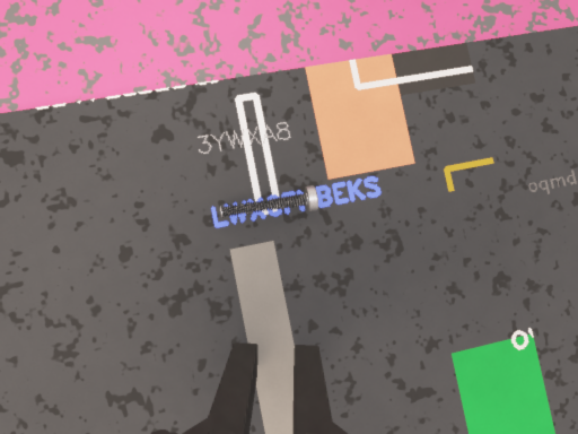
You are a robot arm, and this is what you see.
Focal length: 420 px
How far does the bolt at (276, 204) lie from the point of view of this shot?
Looks like 15.7 centimetres.
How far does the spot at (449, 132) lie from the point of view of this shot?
Looks like 17.3 centimetres.
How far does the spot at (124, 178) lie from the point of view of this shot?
Looks like 15.8 centimetres.
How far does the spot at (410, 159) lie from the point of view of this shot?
Looks like 17.0 centimetres.
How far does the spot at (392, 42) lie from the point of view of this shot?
Looks like 17.5 centimetres.
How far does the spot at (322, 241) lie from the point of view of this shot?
Looks like 16.4 centimetres.
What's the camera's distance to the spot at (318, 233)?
I'd estimate 16.4 centimetres.
